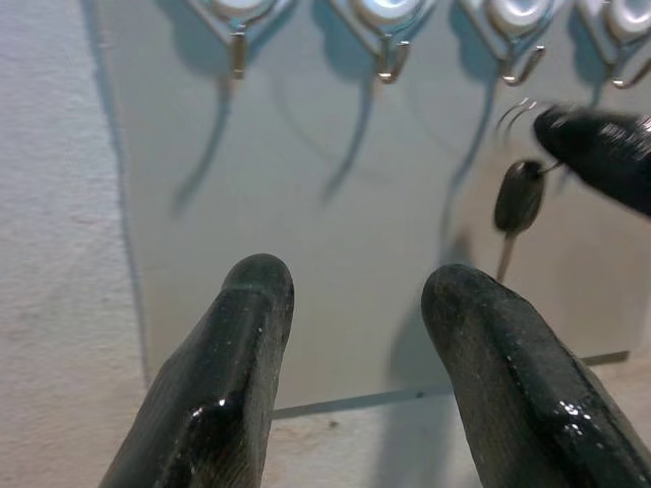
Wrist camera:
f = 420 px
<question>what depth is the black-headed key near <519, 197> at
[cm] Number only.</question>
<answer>18.2</answer>
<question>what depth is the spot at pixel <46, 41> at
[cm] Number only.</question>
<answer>15.7</answer>
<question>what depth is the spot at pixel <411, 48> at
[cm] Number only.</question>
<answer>18.8</answer>
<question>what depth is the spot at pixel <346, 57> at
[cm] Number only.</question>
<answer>18.2</answer>
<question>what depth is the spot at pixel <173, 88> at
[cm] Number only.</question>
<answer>16.9</answer>
